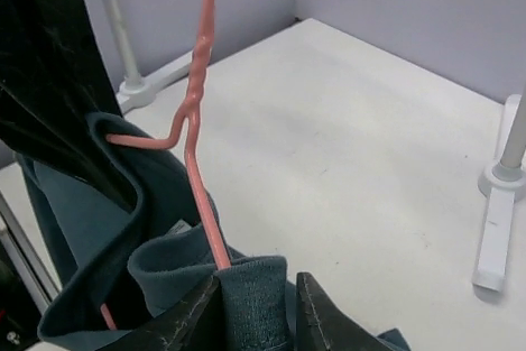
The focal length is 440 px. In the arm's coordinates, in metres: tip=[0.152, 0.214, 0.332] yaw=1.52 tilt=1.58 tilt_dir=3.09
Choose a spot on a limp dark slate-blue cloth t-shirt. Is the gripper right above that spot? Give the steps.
Limp dark slate-blue cloth t-shirt: pixel (92, 236)
Where the gripper would land: (260, 283)
Offset right in the picture ≈ -0.102 m
Offset up in the picture ≈ 0.069 m
Picture right, in the arm's axes = (cos(yaw), sin(yaw)) = (cos(1.52), sin(1.52)) = (0.051, 0.999)
Picture up, in the arm's axes = (-sin(yaw), cos(yaw)) = (-0.999, 0.051)
Move = offset right × picture right + offset up × picture up = -0.102 × (0.051, 0.999) + 0.069 × (-0.999, 0.051) = (-0.074, -0.098) m
Target = tip + move = (0.152, 0.214) + (-0.074, -0.098) = (0.078, 0.116) m
Length of the move = √((-0.074)² + (-0.098)²) = 0.123 m
Lined up (within 0.02 m)? 0.123 ≥ 0.02, so no
